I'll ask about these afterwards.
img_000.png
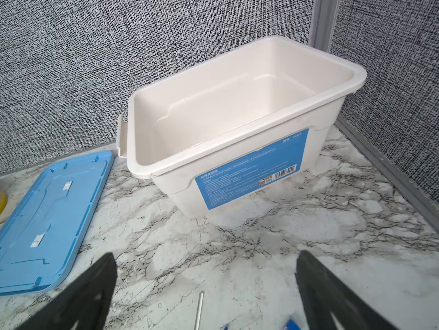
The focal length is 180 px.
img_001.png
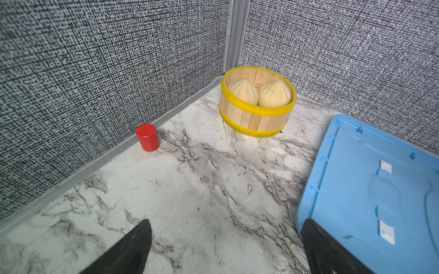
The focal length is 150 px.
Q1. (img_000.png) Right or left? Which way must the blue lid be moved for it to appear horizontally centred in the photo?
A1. right

